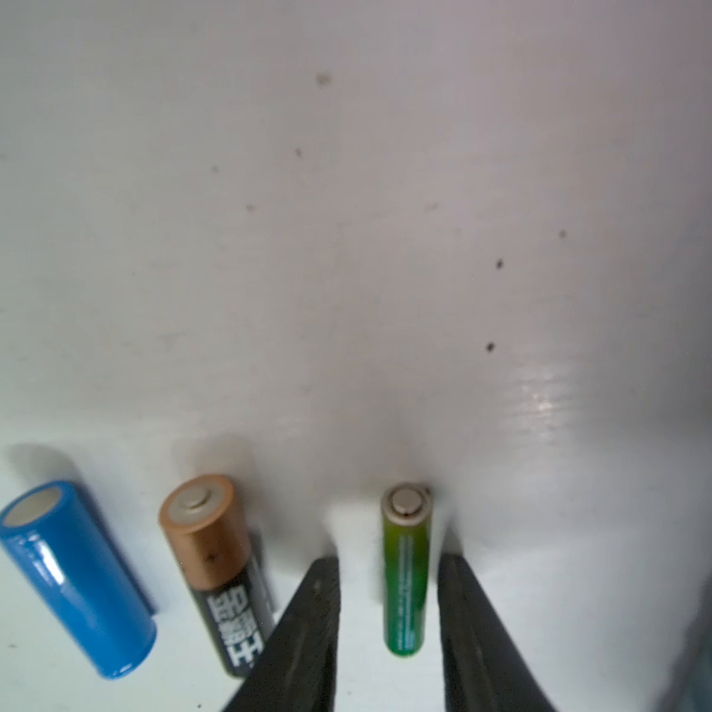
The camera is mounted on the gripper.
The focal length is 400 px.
What's nearer the fingertips, the green battery at (407, 567) or the copper-black battery at (217, 567)? Answer in JSON.
Answer:
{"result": "green battery"}
How far to the left or right of where the gripper is pointing is the blue battery at (75, 578) in mm? Answer in JSON. Use signs: + is right.
Answer:
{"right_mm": -67}
How far from the camera would you say the blue battery at (75, 578) is in mm? Answer in JSON.
Answer:
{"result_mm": 84}
